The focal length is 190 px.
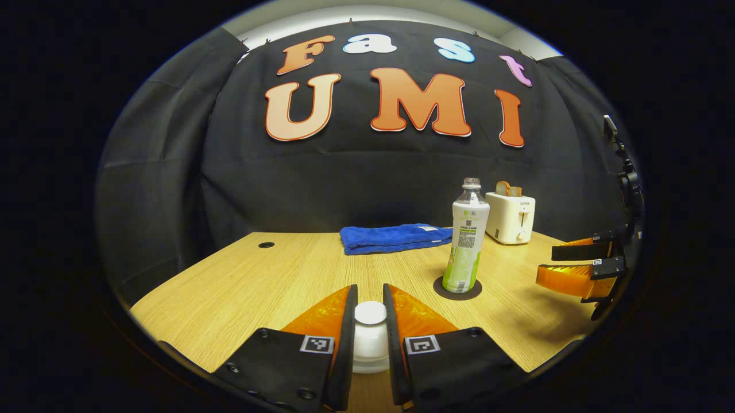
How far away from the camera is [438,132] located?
588 mm

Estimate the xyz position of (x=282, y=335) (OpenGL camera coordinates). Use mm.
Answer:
(-44, -72, -64)

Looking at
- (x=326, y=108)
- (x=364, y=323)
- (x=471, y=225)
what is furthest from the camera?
(x=326, y=108)

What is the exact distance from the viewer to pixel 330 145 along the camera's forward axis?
615mm

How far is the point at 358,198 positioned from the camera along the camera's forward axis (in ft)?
2.173

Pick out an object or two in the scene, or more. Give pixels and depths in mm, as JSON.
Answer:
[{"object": "white teacup lid", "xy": [370, 321], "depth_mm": 97}, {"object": "coaster", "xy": [439, 289], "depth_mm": 304}, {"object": "bottle", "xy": [468, 241], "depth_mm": 255}]

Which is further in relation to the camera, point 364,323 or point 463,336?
point 364,323

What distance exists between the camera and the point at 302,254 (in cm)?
49.4

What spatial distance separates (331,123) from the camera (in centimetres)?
59.4

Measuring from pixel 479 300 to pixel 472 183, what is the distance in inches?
9.08

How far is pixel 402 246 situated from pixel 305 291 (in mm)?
309

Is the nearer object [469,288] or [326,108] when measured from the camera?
[469,288]

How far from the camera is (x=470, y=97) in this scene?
0.529 metres

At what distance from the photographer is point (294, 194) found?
2.153 feet

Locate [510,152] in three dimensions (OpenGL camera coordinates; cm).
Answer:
(62.7, 28.6, -59.6)

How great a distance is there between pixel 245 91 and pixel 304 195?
666mm

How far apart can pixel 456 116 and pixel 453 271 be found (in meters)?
0.626

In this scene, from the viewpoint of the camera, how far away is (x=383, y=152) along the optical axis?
61.9 cm
